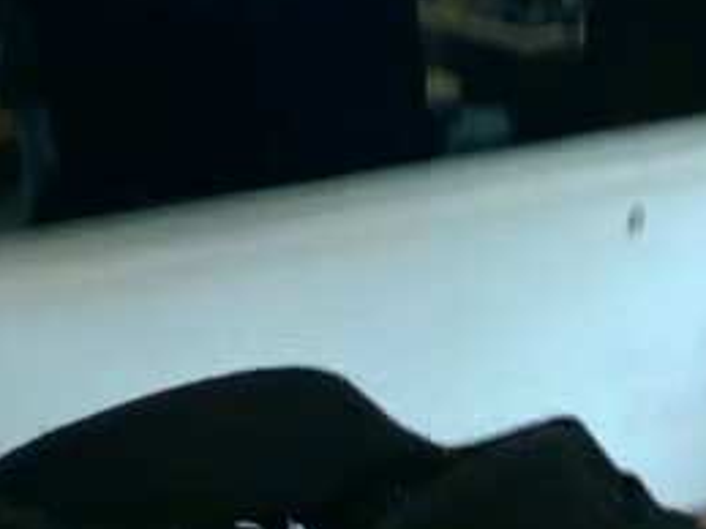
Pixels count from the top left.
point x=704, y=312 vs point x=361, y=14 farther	point x=704, y=312
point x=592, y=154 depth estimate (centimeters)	74.9
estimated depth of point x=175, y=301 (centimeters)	65.8
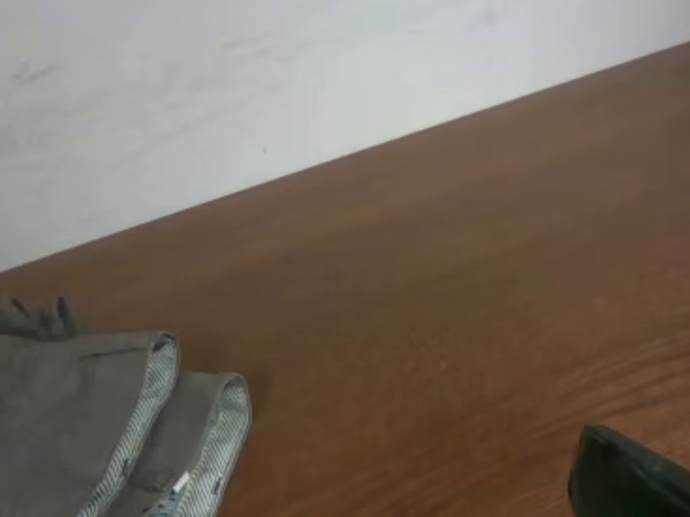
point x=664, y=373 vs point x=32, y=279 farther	point x=32, y=279
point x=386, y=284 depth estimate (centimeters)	44.4
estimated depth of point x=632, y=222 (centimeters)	45.6
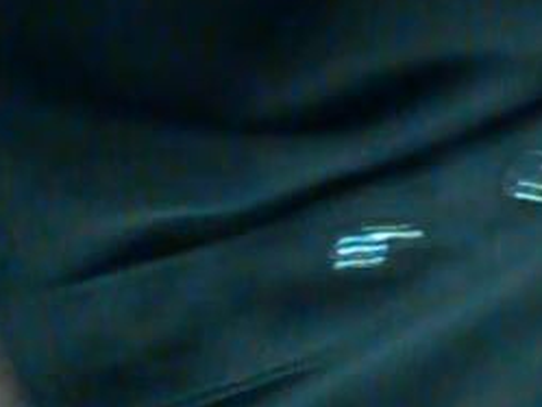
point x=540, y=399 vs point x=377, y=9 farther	point x=540, y=399
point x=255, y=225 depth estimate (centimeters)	18.1
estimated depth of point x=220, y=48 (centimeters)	16.7
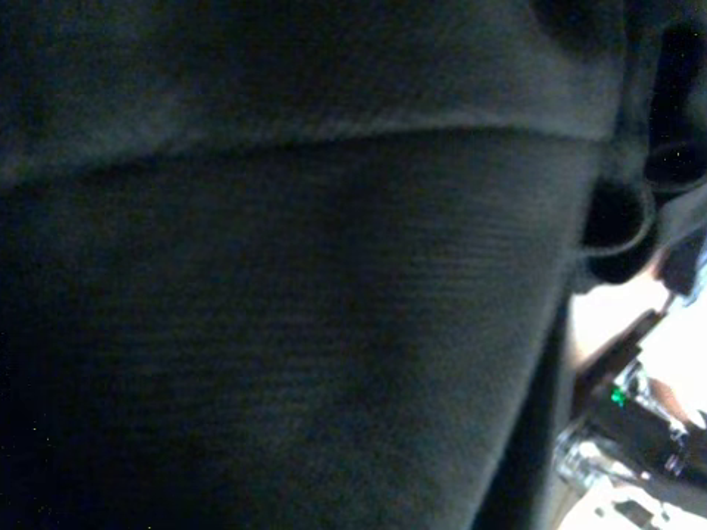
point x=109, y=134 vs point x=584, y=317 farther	point x=584, y=317
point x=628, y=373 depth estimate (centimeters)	50.1
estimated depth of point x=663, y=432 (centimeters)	44.6
